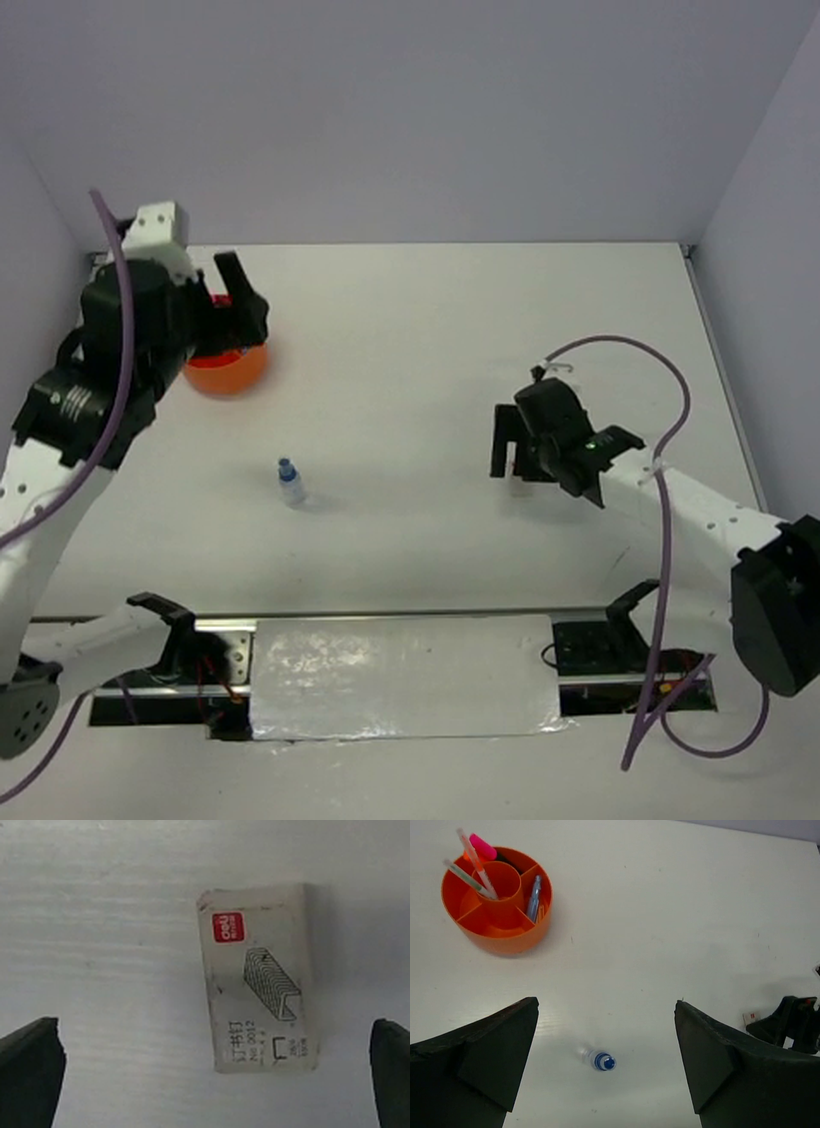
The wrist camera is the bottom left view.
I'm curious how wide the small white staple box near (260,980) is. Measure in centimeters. 3.0
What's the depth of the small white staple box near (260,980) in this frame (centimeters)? 17.8
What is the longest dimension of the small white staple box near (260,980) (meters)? 0.054
